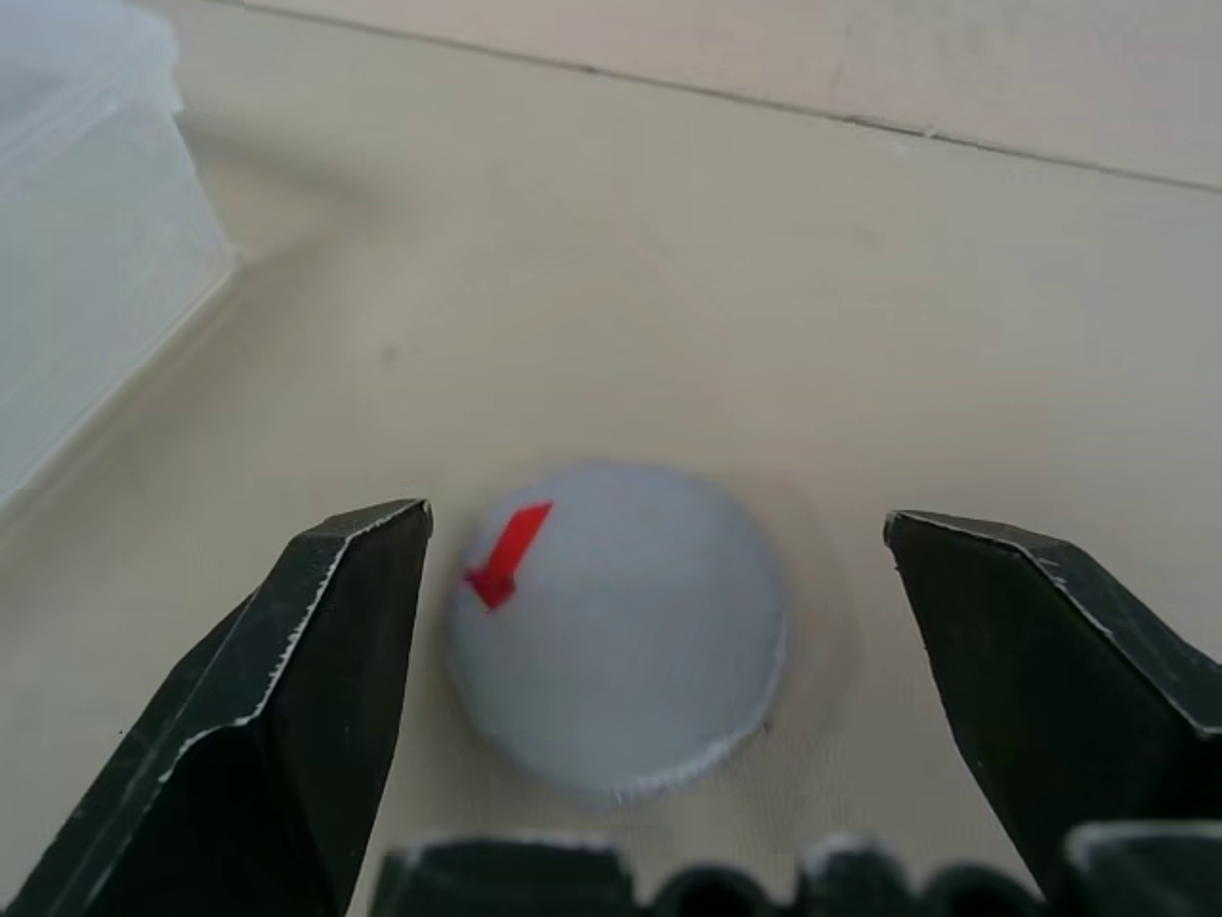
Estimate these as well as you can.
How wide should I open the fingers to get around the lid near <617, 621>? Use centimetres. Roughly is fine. Looks like 4 centimetres.
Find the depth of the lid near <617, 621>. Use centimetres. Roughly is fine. The camera is 10 centimetres from the lid near <617, 621>.
